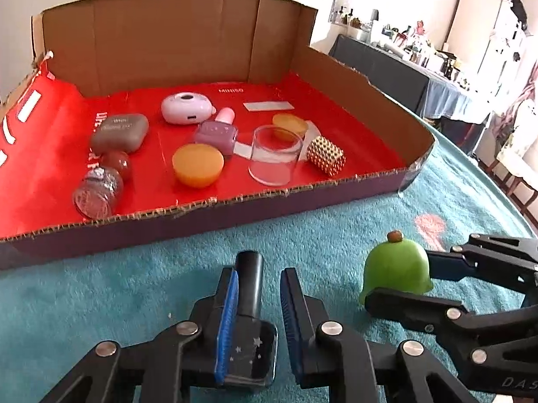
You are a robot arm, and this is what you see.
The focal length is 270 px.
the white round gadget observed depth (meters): 0.240
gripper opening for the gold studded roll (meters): 0.036
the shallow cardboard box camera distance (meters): 0.271
